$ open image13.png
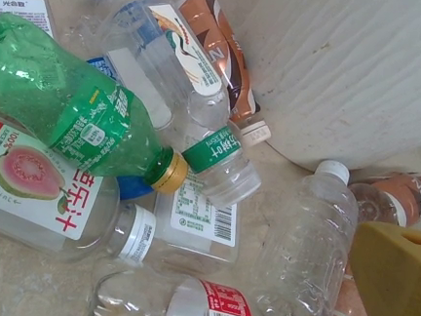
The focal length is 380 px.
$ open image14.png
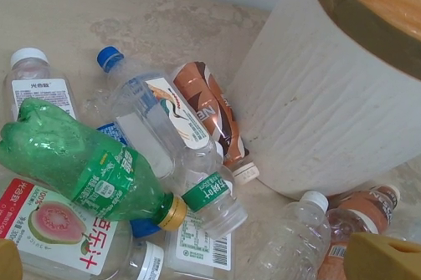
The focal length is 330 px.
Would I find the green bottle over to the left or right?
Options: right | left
left
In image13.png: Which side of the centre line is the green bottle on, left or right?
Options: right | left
left
